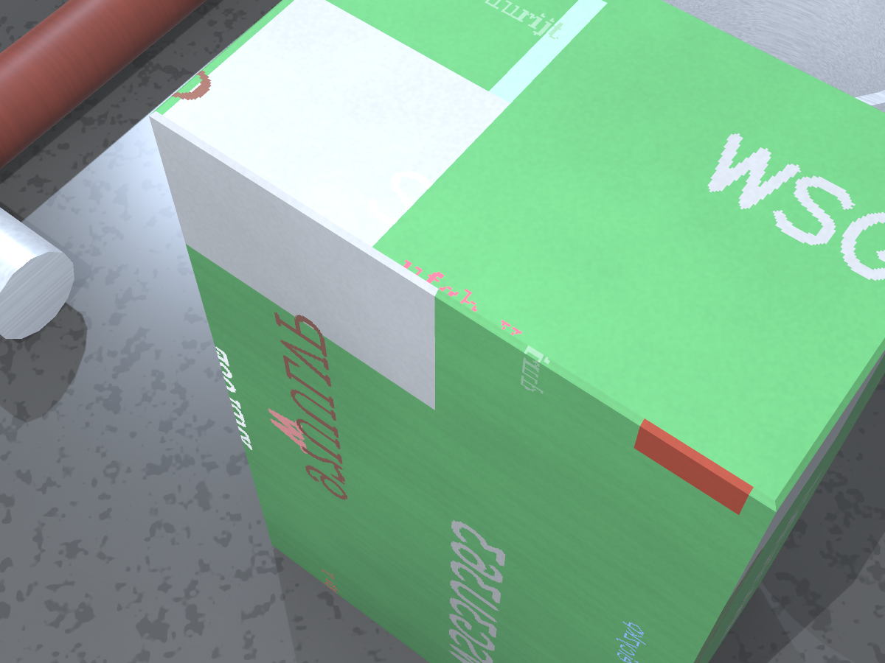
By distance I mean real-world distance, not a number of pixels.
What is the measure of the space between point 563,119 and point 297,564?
0.543ft

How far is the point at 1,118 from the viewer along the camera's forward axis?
1.168 ft

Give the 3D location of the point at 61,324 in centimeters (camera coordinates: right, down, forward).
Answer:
(-10.3, -0.2, 34.5)

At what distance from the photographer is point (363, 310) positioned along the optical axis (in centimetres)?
18.0

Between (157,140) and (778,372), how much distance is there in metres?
0.09

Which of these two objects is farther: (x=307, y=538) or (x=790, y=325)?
(x=307, y=538)

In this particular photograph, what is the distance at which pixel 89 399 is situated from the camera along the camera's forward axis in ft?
1.09

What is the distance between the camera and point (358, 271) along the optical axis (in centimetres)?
17.2

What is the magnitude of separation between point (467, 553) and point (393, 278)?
0.247 feet

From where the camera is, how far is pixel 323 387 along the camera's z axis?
212 millimetres

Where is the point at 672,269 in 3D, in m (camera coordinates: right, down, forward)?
(0.030, -0.008, 0.164)

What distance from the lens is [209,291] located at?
0.700 feet

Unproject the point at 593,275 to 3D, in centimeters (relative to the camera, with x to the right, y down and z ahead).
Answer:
(1.9, -0.7, 16.4)

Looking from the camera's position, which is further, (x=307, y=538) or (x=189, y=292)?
(x=189, y=292)

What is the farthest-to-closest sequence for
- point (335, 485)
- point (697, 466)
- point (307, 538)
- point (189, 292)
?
1. point (189, 292)
2. point (307, 538)
3. point (335, 485)
4. point (697, 466)

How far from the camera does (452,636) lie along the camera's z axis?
269 mm

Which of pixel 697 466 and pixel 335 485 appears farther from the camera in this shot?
pixel 335 485

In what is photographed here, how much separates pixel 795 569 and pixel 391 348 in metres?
0.17

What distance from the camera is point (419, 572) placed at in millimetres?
251

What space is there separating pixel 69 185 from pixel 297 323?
0.643 ft

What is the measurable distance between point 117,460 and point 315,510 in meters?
0.08

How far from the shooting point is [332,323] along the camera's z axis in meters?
0.19

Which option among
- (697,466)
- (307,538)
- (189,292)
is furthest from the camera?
(189,292)
